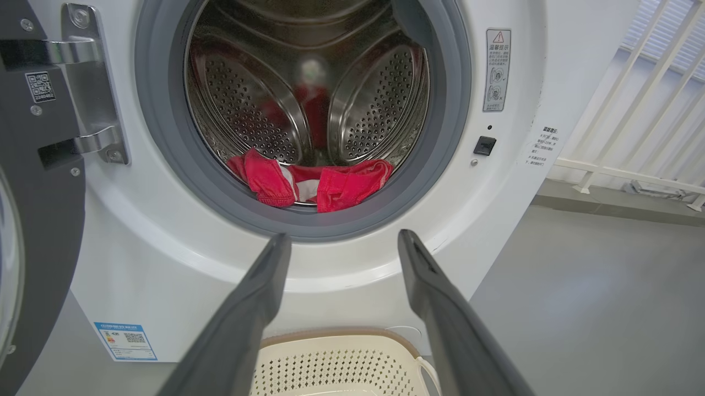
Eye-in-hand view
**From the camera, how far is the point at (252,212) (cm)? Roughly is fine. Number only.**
32

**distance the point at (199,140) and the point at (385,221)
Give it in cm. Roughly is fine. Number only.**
24

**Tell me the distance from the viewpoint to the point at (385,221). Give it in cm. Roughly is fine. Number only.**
35

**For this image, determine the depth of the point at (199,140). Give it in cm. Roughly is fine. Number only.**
30

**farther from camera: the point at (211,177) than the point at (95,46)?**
yes

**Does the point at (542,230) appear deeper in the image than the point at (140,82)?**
yes

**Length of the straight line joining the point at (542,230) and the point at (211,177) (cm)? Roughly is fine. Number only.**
121

